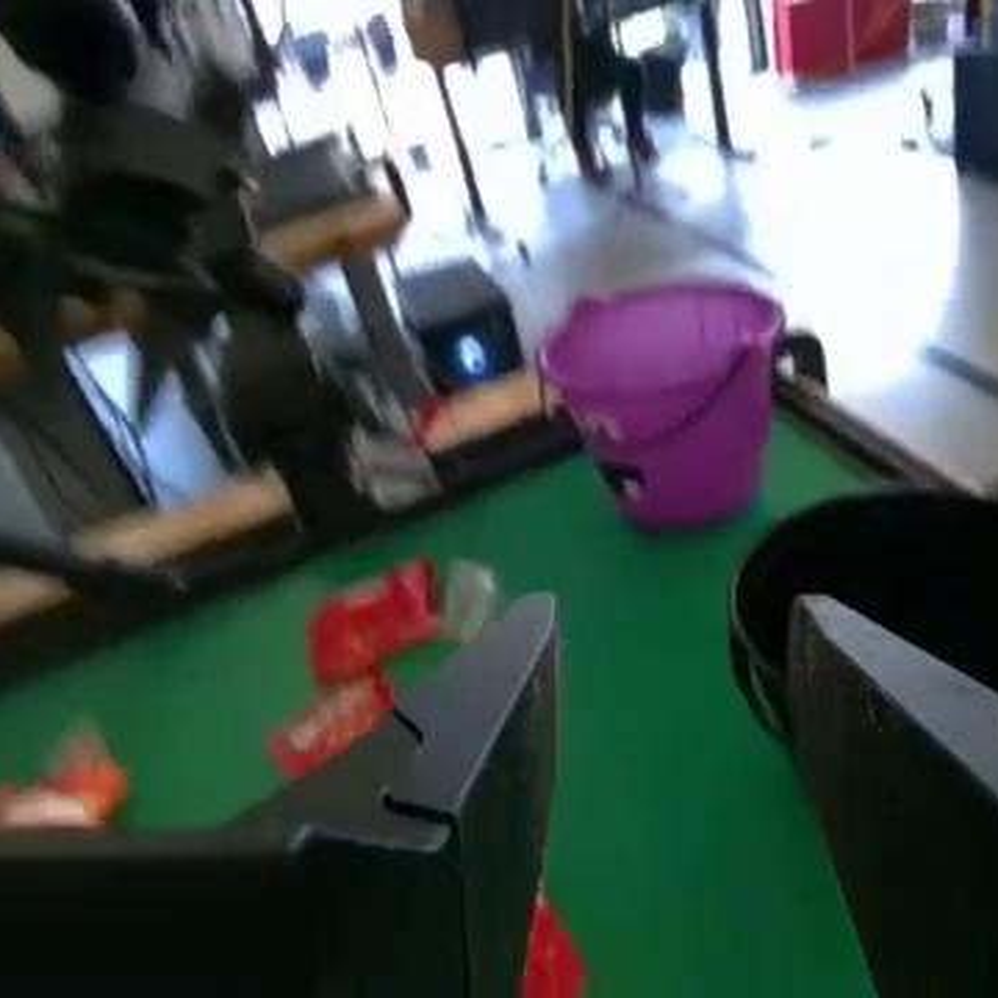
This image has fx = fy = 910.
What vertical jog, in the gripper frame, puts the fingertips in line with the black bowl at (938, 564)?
Down 5.1 inches

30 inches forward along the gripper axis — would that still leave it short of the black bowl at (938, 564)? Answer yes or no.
No

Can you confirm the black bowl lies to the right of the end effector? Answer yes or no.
Yes

